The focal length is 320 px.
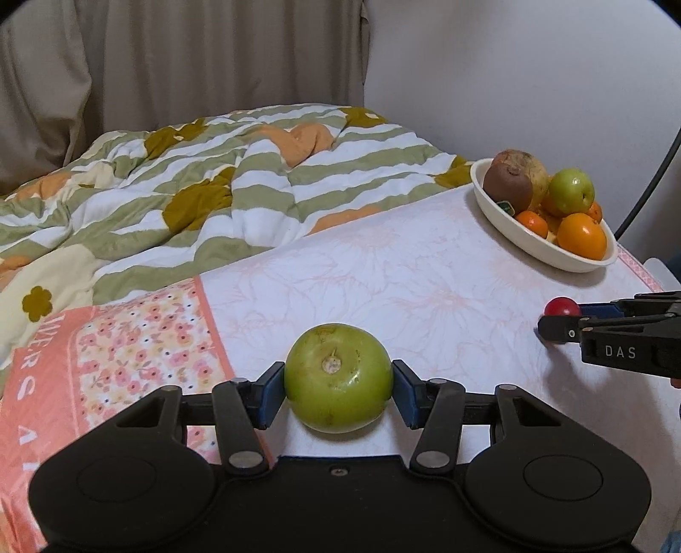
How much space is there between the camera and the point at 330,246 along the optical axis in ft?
0.829

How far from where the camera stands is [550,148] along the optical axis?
0.666m

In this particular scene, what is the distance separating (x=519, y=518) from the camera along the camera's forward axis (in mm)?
39

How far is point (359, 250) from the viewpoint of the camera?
0.252 m

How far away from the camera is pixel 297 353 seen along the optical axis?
13.5cm

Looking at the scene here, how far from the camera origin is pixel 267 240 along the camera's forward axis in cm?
49.3

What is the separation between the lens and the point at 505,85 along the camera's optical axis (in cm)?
67.9

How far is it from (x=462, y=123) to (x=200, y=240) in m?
0.893

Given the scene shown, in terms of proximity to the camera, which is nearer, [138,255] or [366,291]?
[366,291]

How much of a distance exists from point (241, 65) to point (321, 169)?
73.3 cm

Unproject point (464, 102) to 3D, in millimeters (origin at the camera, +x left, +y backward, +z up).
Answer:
(-407, -832, 629)

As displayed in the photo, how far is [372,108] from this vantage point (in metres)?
1.197

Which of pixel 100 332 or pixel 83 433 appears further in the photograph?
pixel 100 332

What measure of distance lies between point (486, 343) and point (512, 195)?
0.492 feet

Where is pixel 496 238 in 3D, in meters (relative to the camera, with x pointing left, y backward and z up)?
(-0.156, -0.284, 0.058)

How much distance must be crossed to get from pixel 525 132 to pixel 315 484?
0.991m

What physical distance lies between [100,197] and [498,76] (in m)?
1.103

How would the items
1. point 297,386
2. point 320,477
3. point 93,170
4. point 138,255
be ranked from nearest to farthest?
point 320,477
point 297,386
point 138,255
point 93,170

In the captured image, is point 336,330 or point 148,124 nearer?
point 336,330

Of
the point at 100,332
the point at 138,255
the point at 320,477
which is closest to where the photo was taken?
the point at 320,477

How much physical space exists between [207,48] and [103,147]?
52.8 centimetres

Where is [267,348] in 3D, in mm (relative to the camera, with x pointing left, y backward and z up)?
(43, -188, -32)

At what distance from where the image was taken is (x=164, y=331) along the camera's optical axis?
187mm
